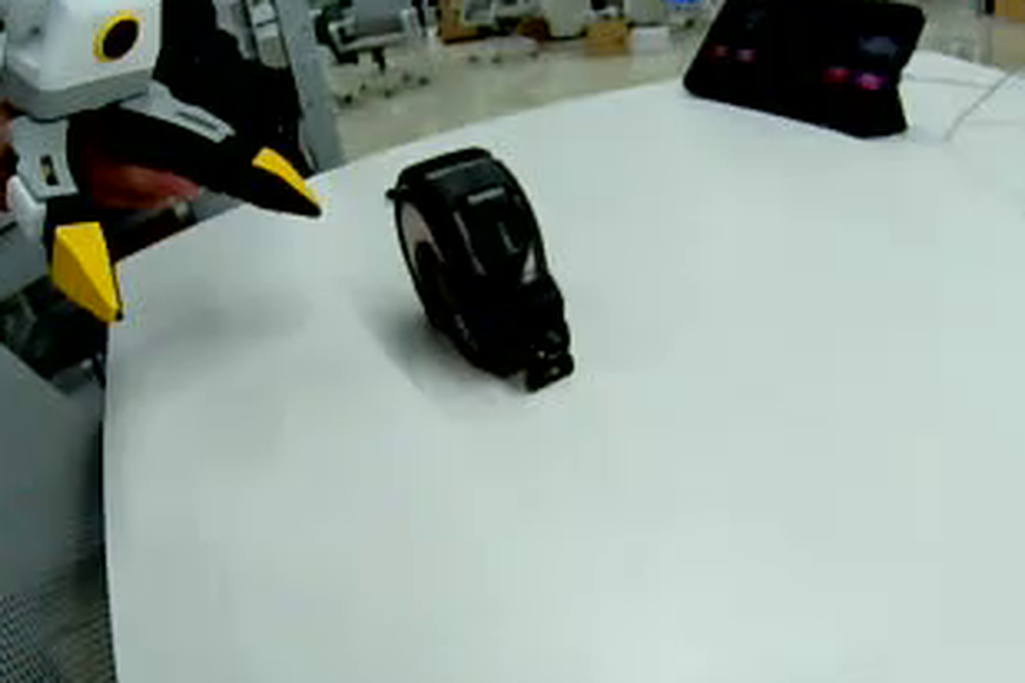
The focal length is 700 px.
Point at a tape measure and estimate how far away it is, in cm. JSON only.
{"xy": [476, 250], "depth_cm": 27.5}
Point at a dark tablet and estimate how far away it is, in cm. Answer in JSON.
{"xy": [801, 44], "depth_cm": 54.7}
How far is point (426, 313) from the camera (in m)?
0.362
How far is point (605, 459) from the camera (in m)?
0.256
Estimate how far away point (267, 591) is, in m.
0.227
